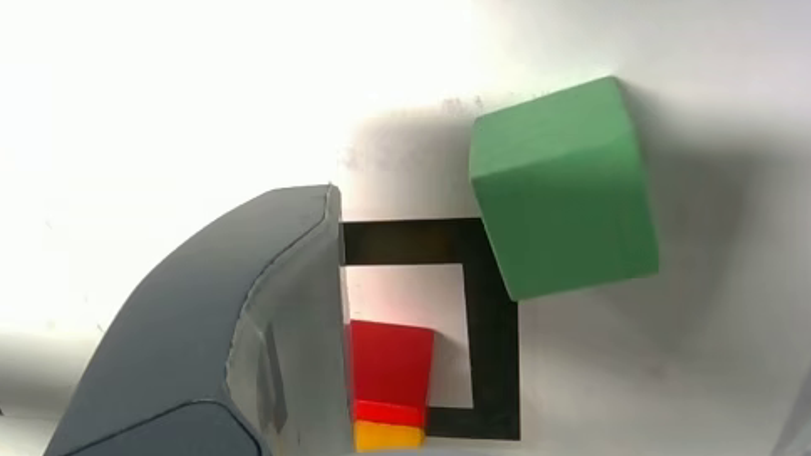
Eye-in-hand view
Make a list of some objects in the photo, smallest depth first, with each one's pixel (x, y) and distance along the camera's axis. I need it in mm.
1. green block: [558, 181], 159 mm
2. yellow block: [369, 435], 223 mm
3. red block: [391, 364], 230 mm

